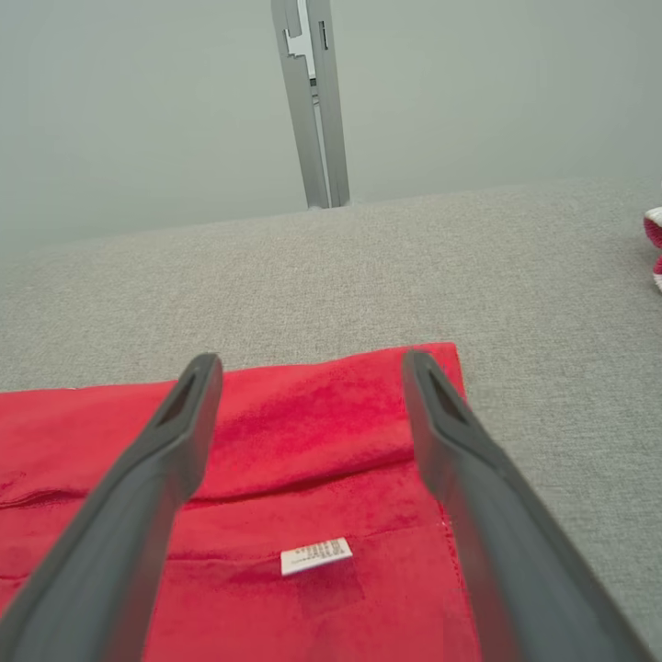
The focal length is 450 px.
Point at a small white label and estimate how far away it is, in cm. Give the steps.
Pixel: (298, 559)
Edges: (281, 564), (347, 545)
Size in pixels = sqrt((347 - 281)^2 + (564 - 545)^2) = 69 px
Actual size ≈ 2.6 cm
Distance = focal length * actual size / size in pixels = 450 * 2.6 / 69 = 17.0 cm
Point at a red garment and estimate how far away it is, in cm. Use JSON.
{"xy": [310, 481], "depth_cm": 21.6}
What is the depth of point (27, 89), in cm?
70.3
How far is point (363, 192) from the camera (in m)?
0.770
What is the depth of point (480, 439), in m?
0.080
